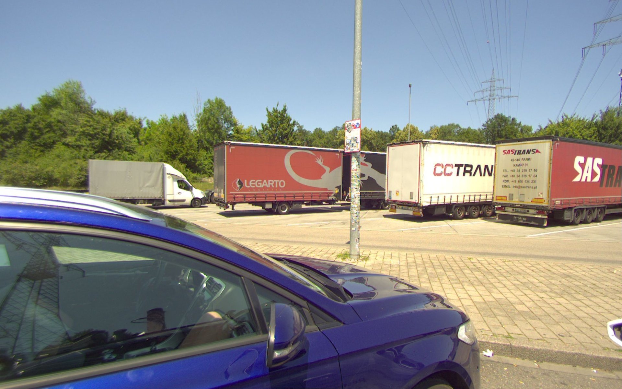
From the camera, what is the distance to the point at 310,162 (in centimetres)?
1998

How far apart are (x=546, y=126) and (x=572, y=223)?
95.3 feet

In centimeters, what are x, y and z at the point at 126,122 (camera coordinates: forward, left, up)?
(4316, 2530, 966)

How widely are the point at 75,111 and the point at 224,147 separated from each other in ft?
118

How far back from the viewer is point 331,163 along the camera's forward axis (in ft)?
68.1

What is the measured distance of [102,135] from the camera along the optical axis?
35.9 metres

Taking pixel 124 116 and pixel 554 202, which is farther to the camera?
pixel 124 116

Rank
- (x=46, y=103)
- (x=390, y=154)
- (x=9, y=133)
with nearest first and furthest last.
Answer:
(x=390, y=154) → (x=9, y=133) → (x=46, y=103)

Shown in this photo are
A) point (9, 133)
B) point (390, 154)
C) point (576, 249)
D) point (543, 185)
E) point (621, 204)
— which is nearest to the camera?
point (576, 249)

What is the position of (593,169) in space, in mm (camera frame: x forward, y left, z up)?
(16535, -14491, 1380)

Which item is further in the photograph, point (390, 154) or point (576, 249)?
point (390, 154)

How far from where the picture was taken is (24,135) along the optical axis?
37.6 metres

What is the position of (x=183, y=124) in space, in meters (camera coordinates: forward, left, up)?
(37.35, 15.18, 8.15)

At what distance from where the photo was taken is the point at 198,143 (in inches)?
1752

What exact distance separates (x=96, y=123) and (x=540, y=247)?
43306 mm

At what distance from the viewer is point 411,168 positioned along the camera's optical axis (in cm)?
1617

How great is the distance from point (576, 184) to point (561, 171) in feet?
5.80

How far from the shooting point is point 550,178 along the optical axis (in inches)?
568

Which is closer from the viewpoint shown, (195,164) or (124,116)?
(195,164)

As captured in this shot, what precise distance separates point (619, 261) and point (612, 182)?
14693mm

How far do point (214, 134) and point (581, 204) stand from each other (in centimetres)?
3631

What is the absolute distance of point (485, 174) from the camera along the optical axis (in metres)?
18.5

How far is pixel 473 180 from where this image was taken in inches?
708
